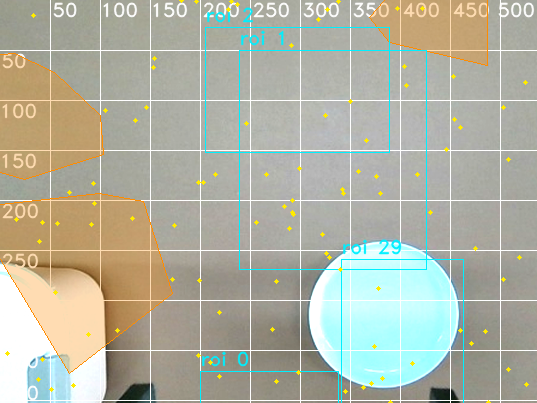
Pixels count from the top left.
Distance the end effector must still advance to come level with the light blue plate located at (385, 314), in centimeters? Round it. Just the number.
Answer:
42
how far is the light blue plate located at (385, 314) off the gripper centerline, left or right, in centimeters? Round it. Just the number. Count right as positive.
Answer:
9
